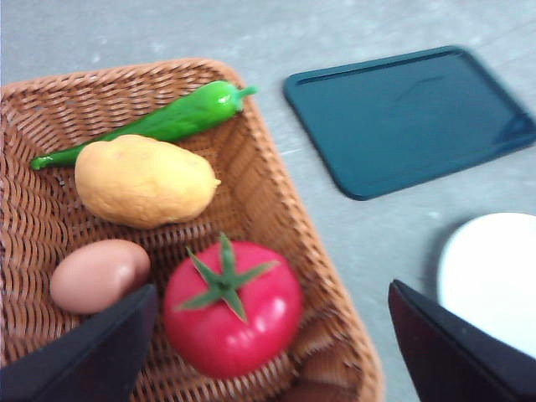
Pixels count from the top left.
Is the yellow lemon-shaped fruit near (138,182) narrow enough for the robot's fingers, which open to 30 mm? (Y/N)

N

To reach the white plate near (487,275) in this image, which way should the wicker basket near (51,113) go vertically?

down

To reach the green pepper, which vertical direction in the picture must the white plate near (487,275) travel?

up

Please say whether the wicker basket near (51,113) appears left or right of the yellow lemon-shaped fruit near (138,182) in the photo.

left

If the white plate near (487,275) were picked up and set down at the green pepper, which way would it have moved across the image: left or right?

left

To reach the wicker basket near (51,113), which vertical direction in the picture must the yellow lemon-shaped fruit near (138,182) travel?

up

